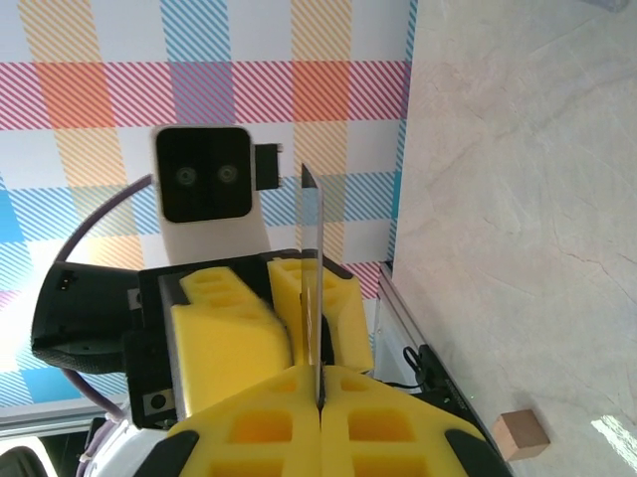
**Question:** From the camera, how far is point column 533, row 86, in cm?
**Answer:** 31.2cm

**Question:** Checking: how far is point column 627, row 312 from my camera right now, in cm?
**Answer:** 24.5cm

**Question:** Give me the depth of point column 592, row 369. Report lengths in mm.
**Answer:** 274mm

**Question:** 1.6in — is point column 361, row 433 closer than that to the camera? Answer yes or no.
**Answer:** no

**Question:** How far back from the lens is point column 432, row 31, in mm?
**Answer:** 474mm

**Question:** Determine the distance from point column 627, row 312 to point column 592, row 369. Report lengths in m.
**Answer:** 0.054m

